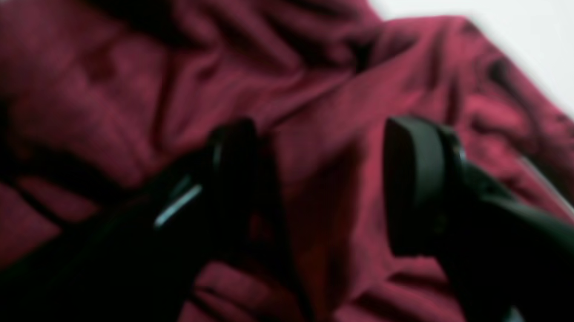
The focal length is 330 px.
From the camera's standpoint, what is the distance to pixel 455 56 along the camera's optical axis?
173mm

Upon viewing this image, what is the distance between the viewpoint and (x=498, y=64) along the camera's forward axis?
192 millimetres

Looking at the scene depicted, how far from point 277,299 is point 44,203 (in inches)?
2.86

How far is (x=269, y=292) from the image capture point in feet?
0.354

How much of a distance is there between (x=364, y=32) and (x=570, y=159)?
6.70 inches

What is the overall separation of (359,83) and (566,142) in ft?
0.538

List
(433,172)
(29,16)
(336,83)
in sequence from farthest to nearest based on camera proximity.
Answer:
(336,83) → (29,16) → (433,172)

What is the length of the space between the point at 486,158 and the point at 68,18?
20.1 cm

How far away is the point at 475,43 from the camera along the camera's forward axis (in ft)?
0.623

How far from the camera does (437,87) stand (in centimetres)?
16.0

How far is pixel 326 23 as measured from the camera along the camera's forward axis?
5.72 inches

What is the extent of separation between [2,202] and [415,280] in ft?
0.445

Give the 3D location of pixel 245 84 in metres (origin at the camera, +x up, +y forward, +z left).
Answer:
(0.030, 0.132, 0.016)

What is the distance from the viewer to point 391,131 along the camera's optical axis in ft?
0.322

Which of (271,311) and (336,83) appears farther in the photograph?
(336,83)

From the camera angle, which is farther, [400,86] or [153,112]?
[400,86]

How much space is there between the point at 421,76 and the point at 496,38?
10.3cm

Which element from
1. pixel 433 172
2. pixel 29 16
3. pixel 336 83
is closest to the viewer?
pixel 433 172

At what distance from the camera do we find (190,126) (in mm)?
120

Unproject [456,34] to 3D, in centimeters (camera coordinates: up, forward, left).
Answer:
(7.4, 18.1, -9.9)

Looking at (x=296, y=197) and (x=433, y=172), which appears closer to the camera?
(x=433, y=172)

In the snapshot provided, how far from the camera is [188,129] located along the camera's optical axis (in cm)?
11.9

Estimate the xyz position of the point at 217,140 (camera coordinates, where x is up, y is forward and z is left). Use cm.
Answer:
(0.5, 9.0, 1.8)
